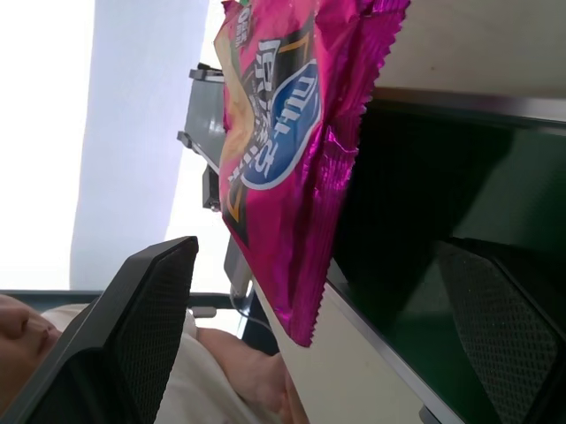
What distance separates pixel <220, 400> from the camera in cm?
approximately 59.3 cm
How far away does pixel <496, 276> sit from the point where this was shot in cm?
approximately 7.1 cm
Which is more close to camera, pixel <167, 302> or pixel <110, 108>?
pixel <167, 302>
